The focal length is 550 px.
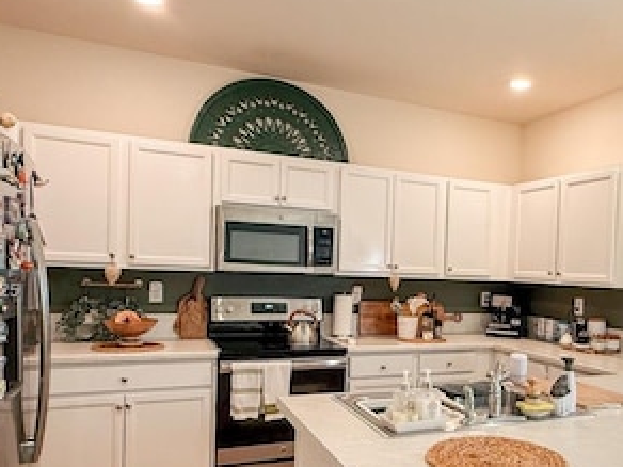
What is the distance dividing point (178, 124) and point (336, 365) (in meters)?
1.89

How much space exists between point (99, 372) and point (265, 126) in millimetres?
1913

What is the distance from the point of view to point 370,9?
2910 mm

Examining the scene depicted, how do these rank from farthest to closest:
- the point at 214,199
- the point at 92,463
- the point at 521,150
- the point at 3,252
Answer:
1. the point at 521,150
2. the point at 214,199
3. the point at 92,463
4. the point at 3,252

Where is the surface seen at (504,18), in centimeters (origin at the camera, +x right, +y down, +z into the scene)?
(101, -109, 278)

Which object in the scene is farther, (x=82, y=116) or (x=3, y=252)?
(x=82, y=116)

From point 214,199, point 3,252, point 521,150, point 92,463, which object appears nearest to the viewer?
point 3,252

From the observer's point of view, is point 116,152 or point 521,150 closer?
point 116,152

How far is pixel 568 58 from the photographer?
3137 millimetres

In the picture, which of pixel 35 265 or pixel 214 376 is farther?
pixel 214 376

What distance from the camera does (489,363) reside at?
3.75 meters

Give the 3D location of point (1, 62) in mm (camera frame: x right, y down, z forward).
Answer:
(-1674, -930, 3713)

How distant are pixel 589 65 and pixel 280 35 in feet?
6.06

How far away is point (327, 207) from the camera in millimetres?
3817

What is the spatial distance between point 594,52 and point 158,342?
10.4 ft

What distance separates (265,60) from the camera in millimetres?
3776

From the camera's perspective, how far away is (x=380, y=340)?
393 centimetres

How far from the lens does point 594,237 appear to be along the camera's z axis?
3.23 metres

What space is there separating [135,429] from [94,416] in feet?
0.68

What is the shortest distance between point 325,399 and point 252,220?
5.93ft

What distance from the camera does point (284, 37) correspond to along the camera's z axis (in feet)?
11.1

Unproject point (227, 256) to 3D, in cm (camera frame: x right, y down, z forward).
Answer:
(-47, 17, 361)

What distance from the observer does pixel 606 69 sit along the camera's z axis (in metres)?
3.22
